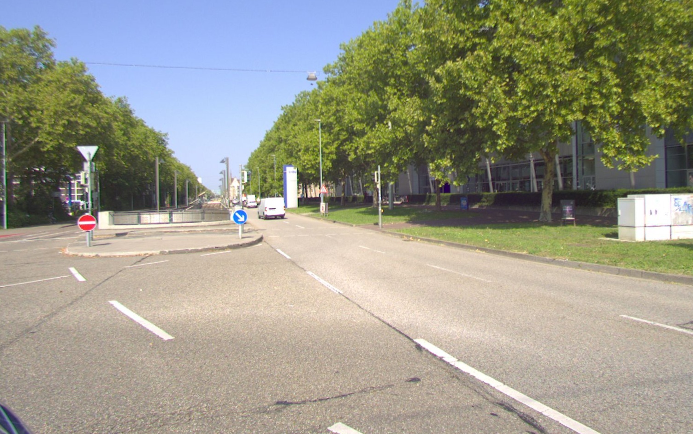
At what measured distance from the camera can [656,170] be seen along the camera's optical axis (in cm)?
3654

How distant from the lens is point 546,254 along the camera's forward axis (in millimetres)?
12600

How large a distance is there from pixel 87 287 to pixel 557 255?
11.0 m

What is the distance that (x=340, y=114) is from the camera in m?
45.4

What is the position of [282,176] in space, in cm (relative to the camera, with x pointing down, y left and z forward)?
(-563, 883, 6529)

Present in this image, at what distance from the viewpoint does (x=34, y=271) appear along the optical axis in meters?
13.2

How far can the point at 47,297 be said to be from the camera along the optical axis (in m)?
8.60

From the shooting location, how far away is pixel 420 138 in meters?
24.0

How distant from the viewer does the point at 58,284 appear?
10.3m

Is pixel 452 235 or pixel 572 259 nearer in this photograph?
pixel 572 259

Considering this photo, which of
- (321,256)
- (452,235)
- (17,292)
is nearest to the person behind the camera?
(17,292)

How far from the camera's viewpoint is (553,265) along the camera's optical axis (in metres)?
11.4

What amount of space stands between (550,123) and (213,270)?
45.3 ft

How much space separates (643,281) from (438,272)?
4158mm

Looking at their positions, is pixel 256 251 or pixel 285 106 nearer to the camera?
pixel 256 251

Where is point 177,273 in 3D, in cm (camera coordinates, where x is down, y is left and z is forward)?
(131, 403, 1138)

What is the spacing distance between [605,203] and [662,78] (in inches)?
482

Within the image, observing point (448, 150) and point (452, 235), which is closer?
point (452, 235)

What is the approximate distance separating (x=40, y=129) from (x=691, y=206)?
165 feet

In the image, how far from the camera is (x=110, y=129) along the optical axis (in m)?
46.6

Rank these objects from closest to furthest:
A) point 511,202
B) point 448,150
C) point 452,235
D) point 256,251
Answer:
point 256,251, point 452,235, point 448,150, point 511,202

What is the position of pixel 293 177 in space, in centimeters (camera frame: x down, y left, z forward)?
(-546, 734, 6562)

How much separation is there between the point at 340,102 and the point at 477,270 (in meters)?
35.4
